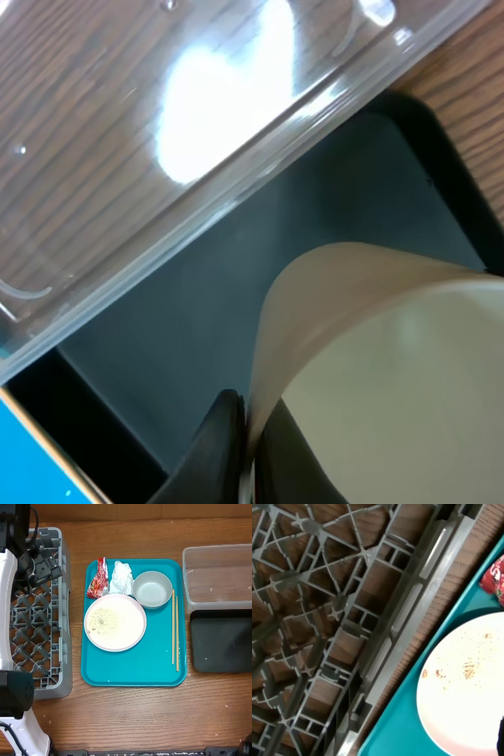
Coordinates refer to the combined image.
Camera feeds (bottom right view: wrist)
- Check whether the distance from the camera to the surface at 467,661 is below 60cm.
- Yes.
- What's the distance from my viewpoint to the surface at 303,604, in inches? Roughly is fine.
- 12in.
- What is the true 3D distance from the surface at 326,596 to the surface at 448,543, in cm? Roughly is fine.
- 15cm.
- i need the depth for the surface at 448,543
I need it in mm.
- 210mm.
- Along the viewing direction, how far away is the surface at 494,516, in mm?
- 300mm.
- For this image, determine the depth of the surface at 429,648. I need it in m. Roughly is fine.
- 0.32m.
